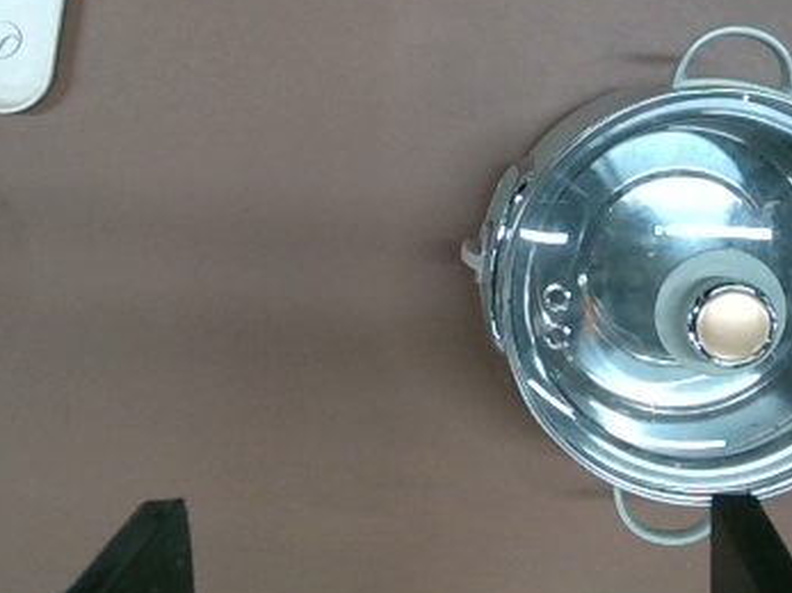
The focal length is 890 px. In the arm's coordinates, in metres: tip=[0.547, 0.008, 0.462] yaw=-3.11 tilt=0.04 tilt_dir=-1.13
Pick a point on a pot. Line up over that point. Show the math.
Pot: at (694, 261)
Where the gripper would land: (495, 245)
Error right in the image ≈ 0.108 m
Error up in the image ≈ -0.003 m
Image right, in the arm's axes = (cos(yaw), sin(yaw)) = (cos(-3.11), sin(-3.11)) = (-1.000, -0.032)
Image up, in the arm's axes = (-sin(yaw), cos(yaw)) = (0.032, -1.000)
Move = error right × image right + error up × image up = 0.108 × (-1.000, -0.032) + (-0.003) × (0.032, -1.000) = (-0.108, 0.000) m
New position = tip + move = (0.547, 0.008) + (-0.108, 0.000) = (0.439, 0.008) m
Distance to move = √((-0.108)² + 0.000²) = 0.108 m
Already lined up (within 0.02 m)? 0.108 ≥ 0.02, so no
